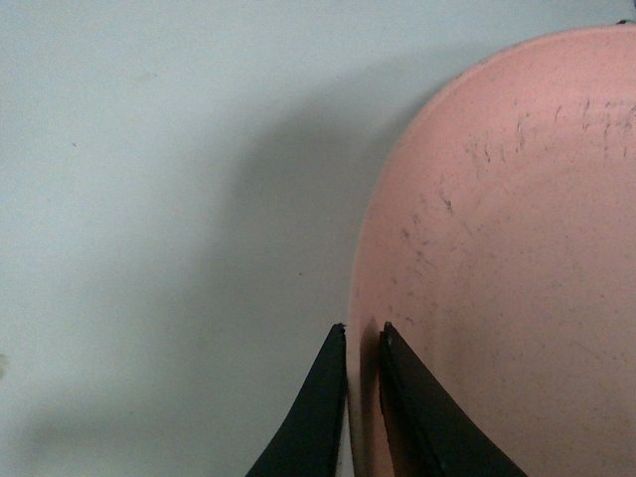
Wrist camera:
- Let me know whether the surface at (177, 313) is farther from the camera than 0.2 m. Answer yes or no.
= no
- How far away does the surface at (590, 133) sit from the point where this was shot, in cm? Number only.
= 14.4
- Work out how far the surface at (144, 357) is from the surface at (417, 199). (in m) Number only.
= 0.098
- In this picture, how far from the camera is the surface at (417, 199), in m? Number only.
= 0.122
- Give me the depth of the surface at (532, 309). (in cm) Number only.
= 11.8
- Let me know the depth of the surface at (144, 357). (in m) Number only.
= 0.124
